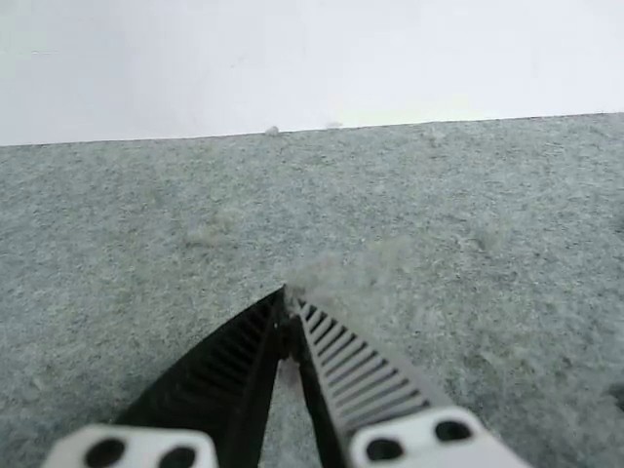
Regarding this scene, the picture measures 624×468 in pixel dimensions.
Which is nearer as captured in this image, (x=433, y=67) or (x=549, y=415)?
(x=549, y=415)

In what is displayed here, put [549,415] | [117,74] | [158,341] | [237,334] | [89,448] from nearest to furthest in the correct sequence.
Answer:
[89,448] < [237,334] < [549,415] < [158,341] < [117,74]

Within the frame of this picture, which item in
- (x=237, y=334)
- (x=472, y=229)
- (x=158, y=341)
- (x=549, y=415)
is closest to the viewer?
(x=237, y=334)

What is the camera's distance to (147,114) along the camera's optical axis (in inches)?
16.74

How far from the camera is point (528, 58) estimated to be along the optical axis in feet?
1.350

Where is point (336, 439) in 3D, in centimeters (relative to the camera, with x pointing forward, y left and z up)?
(8.0, -0.5, -3.7)

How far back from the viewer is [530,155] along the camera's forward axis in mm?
388

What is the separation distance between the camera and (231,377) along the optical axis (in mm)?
97

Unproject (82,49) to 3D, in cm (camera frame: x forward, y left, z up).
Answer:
(38.5, 19.9, 16.3)

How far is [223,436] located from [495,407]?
0.567 feet

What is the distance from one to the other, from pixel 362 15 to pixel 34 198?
31.1 centimetres

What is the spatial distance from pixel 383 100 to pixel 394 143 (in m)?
0.050

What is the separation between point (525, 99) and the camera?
435 millimetres

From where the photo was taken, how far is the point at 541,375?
0.222 m

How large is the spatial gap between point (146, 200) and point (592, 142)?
1.293 feet

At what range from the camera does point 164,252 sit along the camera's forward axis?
30.0cm

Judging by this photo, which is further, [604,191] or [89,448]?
[604,191]

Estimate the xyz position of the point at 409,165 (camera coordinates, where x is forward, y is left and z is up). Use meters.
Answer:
(0.380, -0.085, 0.061)

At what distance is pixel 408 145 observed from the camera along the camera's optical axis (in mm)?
405

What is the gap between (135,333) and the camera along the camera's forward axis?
247 millimetres

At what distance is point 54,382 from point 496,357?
22.8 cm

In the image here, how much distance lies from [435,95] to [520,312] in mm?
250

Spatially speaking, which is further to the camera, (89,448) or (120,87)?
(120,87)
